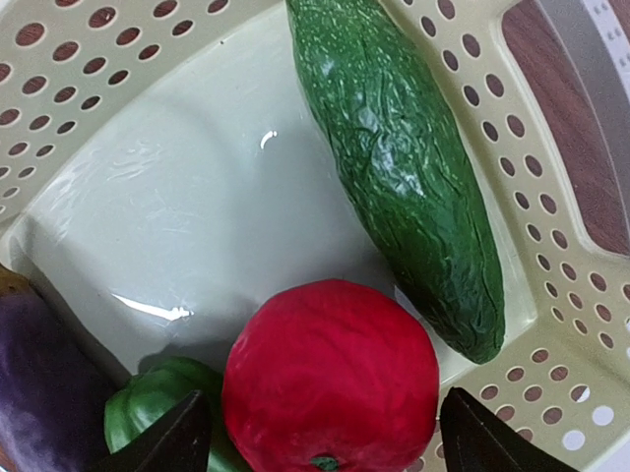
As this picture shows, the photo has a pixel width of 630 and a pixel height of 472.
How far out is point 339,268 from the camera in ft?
0.44

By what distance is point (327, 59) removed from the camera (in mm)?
89

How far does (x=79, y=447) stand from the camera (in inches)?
3.52

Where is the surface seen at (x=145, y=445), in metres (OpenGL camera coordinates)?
(-0.041, -0.050, -0.060)

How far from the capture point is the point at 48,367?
0.10 metres

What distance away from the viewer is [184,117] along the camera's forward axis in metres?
0.12

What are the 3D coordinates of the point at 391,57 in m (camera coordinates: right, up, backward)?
(0.020, 0.050, -0.085)

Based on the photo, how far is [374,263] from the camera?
13.5cm

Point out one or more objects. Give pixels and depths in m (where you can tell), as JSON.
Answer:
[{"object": "small green toy", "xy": [148, 403], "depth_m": 0.091}, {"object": "purple toy eggplant", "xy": [39, 383]}, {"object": "red toy tomato", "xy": [330, 379], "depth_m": 0.077}, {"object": "toy cucumber", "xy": [404, 177], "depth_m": 0.090}]

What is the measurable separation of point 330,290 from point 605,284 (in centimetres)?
9.3

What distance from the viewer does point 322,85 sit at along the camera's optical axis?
9.3cm

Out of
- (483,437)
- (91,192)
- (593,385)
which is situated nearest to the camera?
(483,437)

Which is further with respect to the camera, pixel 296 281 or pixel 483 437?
pixel 296 281

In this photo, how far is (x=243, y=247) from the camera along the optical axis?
0.13 meters

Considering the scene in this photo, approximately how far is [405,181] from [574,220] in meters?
0.06

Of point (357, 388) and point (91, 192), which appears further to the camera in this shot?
point (91, 192)

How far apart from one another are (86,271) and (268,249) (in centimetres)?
9.0

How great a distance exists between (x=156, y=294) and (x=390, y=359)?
104 mm
